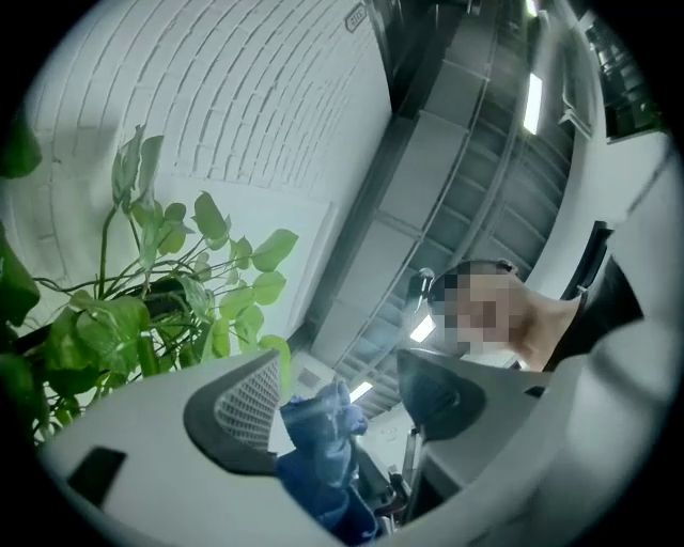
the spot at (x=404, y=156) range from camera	60.1 in
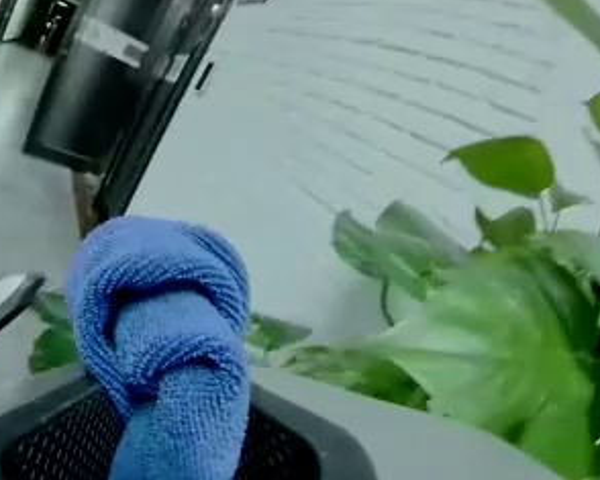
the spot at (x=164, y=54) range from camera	96.2 in
